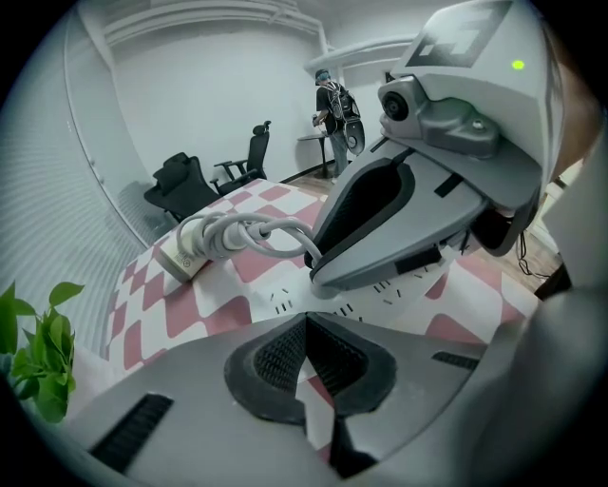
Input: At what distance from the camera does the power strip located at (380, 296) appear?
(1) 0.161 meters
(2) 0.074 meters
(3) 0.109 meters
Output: 3
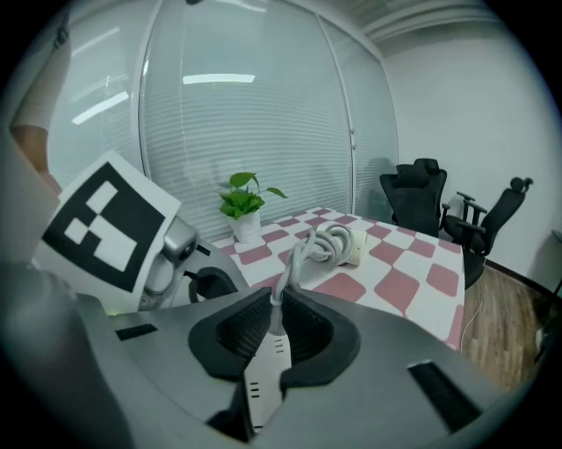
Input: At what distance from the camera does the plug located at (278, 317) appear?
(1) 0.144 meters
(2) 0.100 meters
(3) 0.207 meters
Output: 2
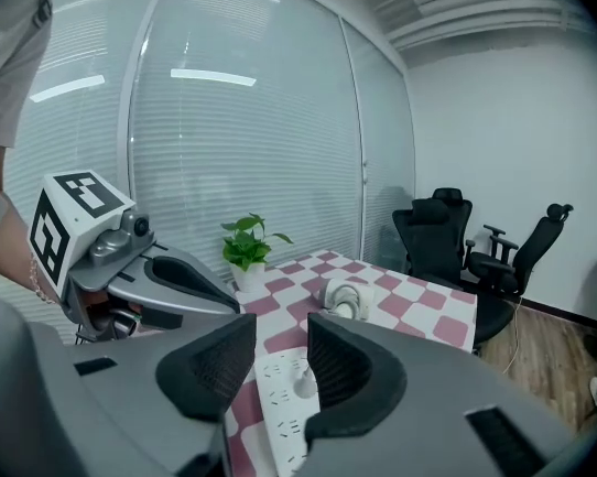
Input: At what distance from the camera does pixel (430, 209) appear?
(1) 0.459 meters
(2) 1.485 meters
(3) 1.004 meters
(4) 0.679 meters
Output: 3
